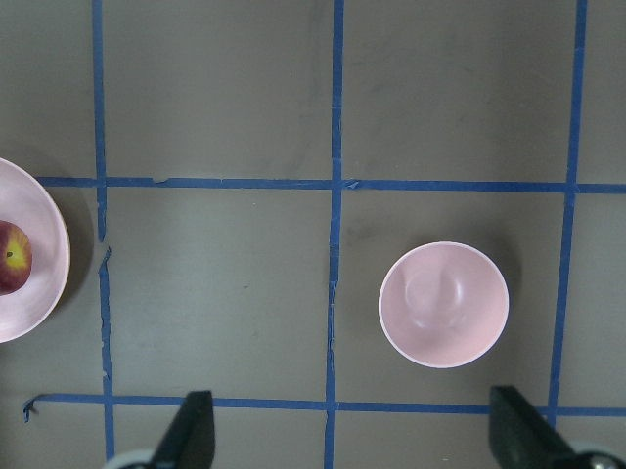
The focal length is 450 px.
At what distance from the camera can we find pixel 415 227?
0.461m

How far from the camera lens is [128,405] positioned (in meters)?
0.490

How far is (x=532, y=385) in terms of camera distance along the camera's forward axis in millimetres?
476

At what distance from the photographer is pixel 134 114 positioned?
0.455 m

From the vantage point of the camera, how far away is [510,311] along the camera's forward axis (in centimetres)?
46.8

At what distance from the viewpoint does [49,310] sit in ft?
1.477

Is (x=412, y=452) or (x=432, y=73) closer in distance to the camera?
(x=432, y=73)

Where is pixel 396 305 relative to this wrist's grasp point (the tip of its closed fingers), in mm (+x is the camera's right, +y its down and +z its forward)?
(71, 12, 296)

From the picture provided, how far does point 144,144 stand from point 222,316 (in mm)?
193

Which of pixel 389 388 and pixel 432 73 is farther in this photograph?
pixel 389 388

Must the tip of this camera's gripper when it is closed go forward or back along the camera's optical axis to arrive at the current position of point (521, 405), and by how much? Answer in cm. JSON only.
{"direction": "back", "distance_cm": 3.0}

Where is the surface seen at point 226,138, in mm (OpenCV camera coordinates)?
(-88, -98, 455)

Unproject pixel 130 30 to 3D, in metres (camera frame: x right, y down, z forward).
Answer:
(-0.181, -0.203, 0.447)

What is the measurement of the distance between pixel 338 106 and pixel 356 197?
0.092m

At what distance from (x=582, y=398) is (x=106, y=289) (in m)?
0.513

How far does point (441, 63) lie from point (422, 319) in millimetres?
255

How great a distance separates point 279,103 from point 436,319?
10.72 inches

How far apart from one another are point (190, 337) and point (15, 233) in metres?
0.198

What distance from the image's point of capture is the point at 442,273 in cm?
46.3

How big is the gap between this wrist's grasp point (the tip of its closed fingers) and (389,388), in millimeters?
344

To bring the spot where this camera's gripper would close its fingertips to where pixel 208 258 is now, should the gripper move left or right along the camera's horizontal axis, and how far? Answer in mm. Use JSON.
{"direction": "left", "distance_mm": 121}

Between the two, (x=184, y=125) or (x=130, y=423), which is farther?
(x=130, y=423)

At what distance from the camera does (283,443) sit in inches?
19.32

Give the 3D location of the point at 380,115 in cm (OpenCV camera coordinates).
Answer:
(6.6, -11.9, 44.9)

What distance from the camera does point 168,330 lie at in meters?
0.480
